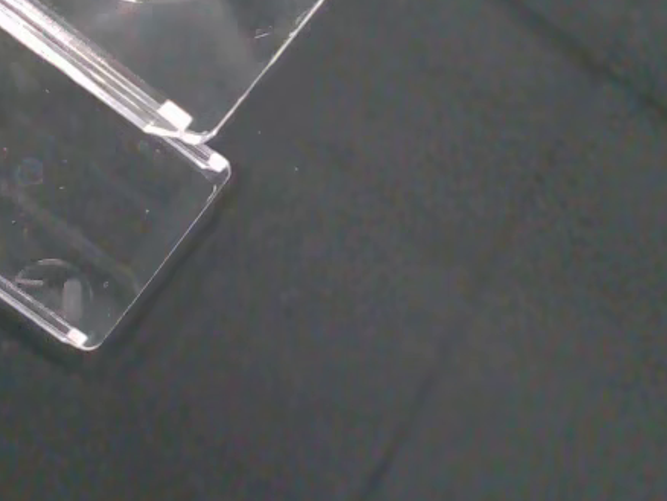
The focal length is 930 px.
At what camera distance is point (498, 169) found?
432mm

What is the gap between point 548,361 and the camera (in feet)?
1.353

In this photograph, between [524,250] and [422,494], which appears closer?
[422,494]

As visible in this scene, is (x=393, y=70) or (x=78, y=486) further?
(x=393, y=70)

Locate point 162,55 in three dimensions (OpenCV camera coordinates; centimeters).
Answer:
(-3.5, -4.0, 18.8)

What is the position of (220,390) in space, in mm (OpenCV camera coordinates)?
(-44, 54, 360)

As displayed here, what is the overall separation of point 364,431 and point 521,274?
4.12 inches

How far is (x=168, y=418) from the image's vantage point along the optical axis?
35.1cm

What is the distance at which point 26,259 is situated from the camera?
0.349m

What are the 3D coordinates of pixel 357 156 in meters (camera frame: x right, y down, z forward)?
(0.010, -0.042, 0.409)

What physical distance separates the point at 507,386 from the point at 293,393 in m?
0.096

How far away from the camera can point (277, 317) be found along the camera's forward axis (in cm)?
37.6

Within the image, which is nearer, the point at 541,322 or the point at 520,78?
the point at 541,322

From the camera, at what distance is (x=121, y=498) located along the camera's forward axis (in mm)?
338

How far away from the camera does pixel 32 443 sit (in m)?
0.332

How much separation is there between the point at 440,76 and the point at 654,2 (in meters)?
0.142

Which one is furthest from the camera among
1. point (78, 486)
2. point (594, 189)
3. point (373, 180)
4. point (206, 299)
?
point (594, 189)

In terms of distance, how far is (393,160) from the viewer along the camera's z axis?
41.5cm

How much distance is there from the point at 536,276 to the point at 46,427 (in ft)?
0.718

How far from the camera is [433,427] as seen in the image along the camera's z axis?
385 mm

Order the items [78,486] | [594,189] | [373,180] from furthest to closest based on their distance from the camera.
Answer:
[594,189] → [373,180] → [78,486]

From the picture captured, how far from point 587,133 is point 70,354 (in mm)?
265

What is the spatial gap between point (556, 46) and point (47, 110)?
250 mm
